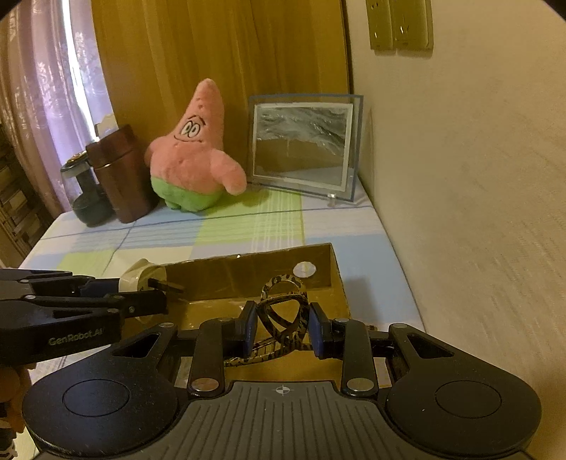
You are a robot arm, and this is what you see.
Input: So is the point at <406, 65> further from the camera than 0.11 m, would you say?
Output: yes
Input: the depth at the point at <278, 42>? Measure in meters.
Output: about 0.379 m
Input: Is there an open cardboard box in view?
Output: yes
